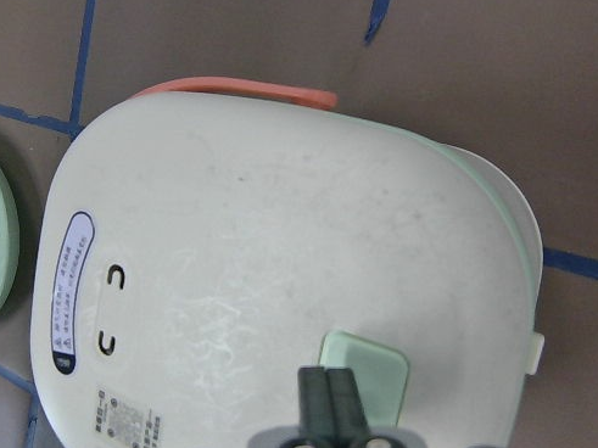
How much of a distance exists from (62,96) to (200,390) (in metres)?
0.359

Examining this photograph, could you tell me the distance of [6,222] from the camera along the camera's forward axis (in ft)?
1.534

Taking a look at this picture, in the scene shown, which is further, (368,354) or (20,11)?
(20,11)

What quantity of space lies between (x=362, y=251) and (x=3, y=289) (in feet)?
1.376

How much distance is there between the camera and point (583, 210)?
0.974 feet

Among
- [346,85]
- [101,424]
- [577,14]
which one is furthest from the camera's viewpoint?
[346,85]

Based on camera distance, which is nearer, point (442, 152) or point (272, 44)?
point (442, 152)

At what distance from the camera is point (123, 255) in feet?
0.646

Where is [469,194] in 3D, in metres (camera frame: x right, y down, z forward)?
(0.048, -0.008, 0.159)

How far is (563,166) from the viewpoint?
0.299 meters

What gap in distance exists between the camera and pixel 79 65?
0.450 m

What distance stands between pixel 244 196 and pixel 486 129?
191 mm

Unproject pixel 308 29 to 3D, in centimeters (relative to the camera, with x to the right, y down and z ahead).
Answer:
(0.6, -12.5, 35.7)

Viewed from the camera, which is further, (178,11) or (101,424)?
(178,11)

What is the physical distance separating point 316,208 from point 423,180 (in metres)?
0.031

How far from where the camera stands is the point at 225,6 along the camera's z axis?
15.09 inches

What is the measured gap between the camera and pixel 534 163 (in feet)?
1.002

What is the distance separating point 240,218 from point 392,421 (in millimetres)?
75

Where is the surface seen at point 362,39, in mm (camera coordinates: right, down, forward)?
(39, -114, 342)

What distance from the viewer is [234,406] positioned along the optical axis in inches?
7.11

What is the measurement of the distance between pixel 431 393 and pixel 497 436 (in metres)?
0.026

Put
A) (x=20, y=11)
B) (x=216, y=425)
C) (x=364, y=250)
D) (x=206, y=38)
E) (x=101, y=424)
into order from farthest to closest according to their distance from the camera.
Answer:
(x=20, y=11) > (x=206, y=38) > (x=101, y=424) > (x=216, y=425) > (x=364, y=250)

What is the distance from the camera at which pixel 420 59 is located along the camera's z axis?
0.327 m
